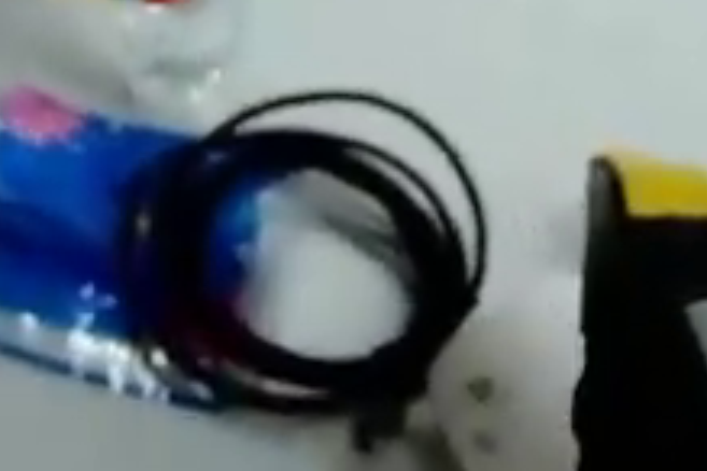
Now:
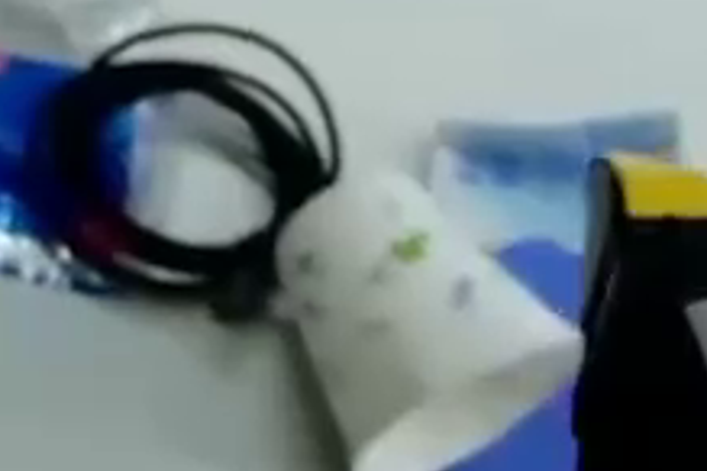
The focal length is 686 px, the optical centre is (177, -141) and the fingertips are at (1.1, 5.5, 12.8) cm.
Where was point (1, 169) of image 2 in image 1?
[81, 255]
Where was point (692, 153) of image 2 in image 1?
out of view
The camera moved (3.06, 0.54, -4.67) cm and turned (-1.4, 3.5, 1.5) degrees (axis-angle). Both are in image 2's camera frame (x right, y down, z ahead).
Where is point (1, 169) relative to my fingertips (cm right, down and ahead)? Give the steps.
Match in image 1: (81, 255)
Lens distortion: too large to triangulate
Estimated depth ~ 24.7 cm
Right of the camera ~ -7.0 cm
Down from the camera ~ 12.4 cm
From the fingertips = (right, down, depth) - fingertips = (-7.0, 12.4, 24.7) - (1.1, 5.5, 12.8) = (-8.1, 6.9, 11.9) cm
Between the fingers? no
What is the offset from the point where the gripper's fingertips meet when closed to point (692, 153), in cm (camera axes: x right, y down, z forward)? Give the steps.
Match in image 1: out of view, so can't triangulate
Estimated depth ~ 21.2 cm
Right of the camera ~ 22.1 cm
Down from the camera ~ 12.6 cm
From the fingertips = (right, down, depth) - fingertips = (22.1, 12.6, 21.2) - (1.1, 5.5, 12.8) = (21.0, 7.1, 8.4) cm
Between the fingers? no
